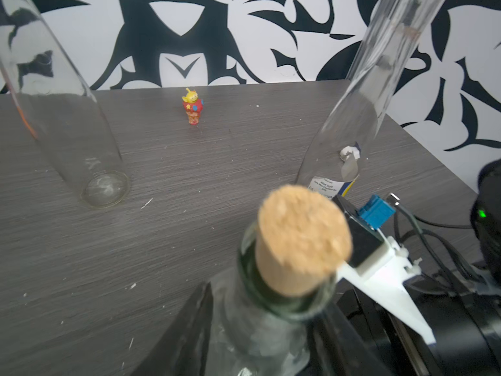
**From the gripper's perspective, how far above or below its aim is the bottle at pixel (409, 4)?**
0.121 metres up

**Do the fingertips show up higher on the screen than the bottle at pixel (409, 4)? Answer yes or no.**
no

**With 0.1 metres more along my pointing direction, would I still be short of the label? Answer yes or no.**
yes

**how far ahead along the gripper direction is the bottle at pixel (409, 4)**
0.150 metres

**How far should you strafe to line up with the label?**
0.091 metres right

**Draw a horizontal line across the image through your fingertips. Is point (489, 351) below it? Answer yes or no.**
yes

